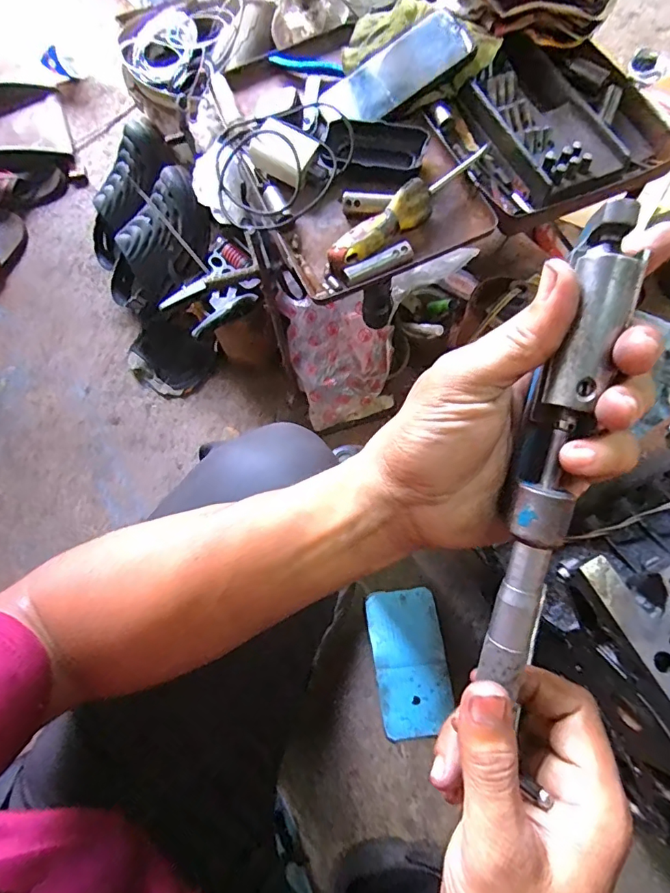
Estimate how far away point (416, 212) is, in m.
0.46
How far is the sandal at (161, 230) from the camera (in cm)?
77.7
